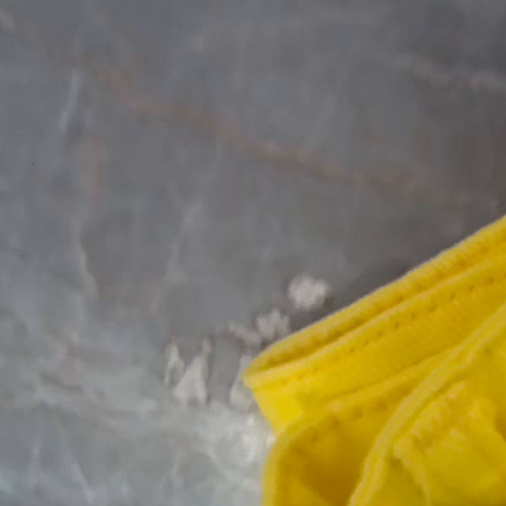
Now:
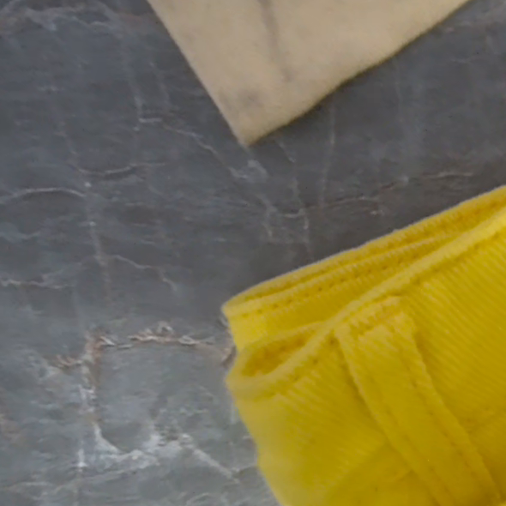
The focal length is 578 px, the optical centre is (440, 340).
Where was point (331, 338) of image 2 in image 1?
moved
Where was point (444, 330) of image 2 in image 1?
moved
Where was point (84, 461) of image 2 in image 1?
out of view
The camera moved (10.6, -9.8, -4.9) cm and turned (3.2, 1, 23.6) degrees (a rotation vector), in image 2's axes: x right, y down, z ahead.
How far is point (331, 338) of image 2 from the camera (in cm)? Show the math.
Same point in image 1: it moved, so can't triangulate
Depth ~ 11.4 cm
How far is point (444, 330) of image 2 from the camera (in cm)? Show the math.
Same point in image 1: it moved, so can't triangulate
Depth ~ 11.9 cm
